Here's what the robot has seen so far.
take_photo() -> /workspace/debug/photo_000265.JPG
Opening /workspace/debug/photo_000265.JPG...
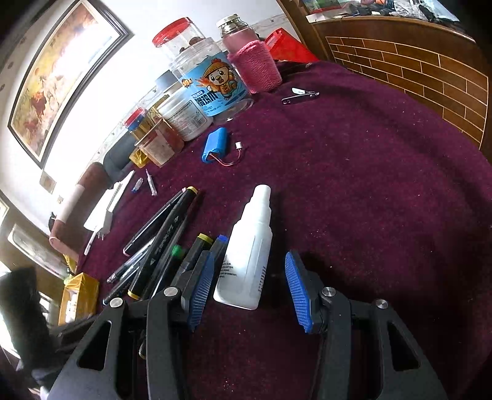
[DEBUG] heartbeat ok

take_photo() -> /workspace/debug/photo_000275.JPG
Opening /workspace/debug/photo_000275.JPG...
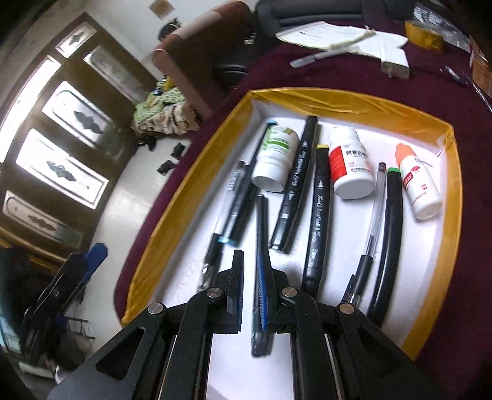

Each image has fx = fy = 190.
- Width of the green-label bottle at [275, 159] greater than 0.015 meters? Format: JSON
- {"answer": true}
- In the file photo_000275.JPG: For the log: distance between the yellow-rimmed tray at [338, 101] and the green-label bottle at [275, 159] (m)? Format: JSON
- {"answer_m": 0.086}
